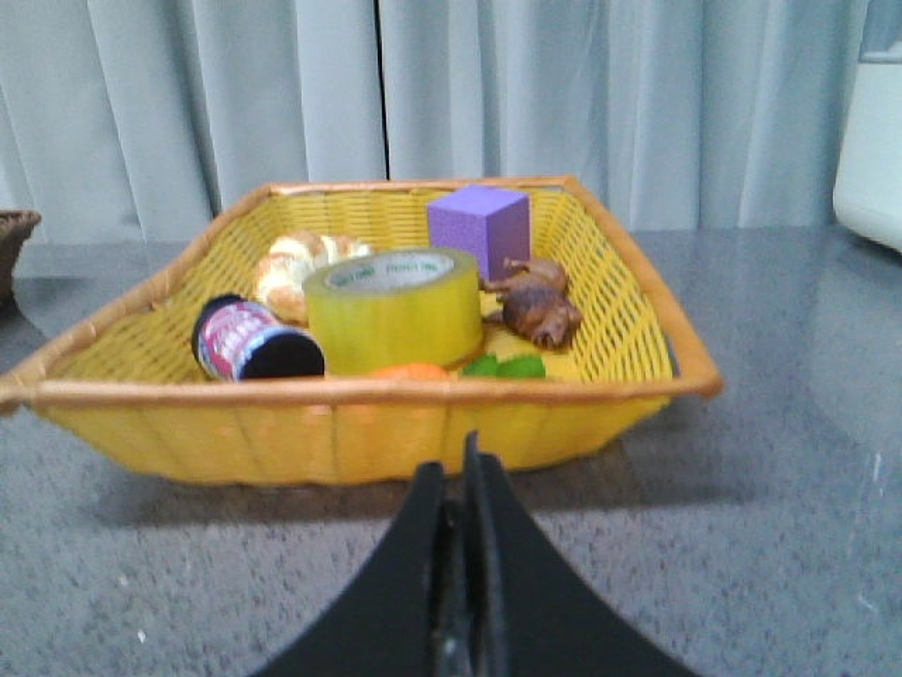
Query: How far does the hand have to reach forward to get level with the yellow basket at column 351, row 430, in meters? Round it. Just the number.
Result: 0.15
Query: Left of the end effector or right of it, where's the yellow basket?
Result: left
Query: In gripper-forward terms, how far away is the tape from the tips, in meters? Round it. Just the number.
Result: 0.27
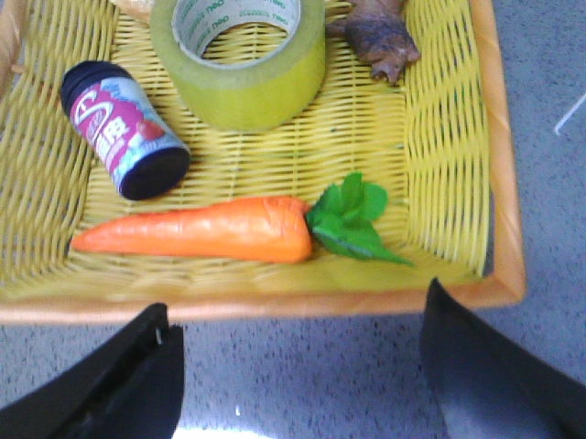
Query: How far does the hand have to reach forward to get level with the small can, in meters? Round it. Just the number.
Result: 0.16
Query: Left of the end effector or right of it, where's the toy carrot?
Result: left
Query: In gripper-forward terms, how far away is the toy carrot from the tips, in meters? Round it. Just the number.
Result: 0.13
